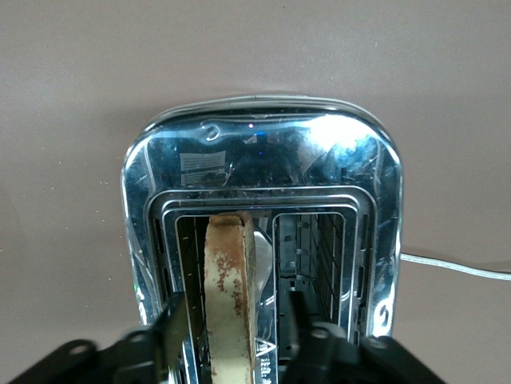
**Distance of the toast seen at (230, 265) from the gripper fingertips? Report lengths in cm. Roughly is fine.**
Close to 4 cm.

